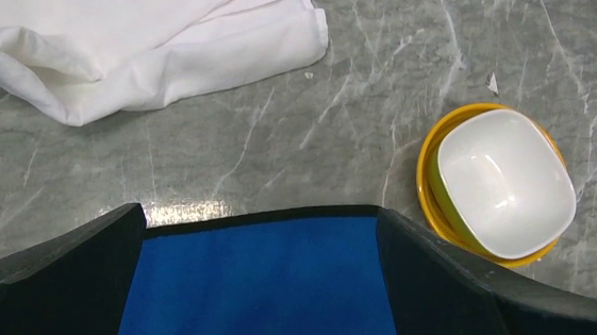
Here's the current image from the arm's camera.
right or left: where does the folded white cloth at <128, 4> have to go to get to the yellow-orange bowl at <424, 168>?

right

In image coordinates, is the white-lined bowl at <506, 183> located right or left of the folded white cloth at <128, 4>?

right

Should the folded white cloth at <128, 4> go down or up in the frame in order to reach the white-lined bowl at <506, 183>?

down

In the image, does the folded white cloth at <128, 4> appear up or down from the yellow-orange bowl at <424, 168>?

up

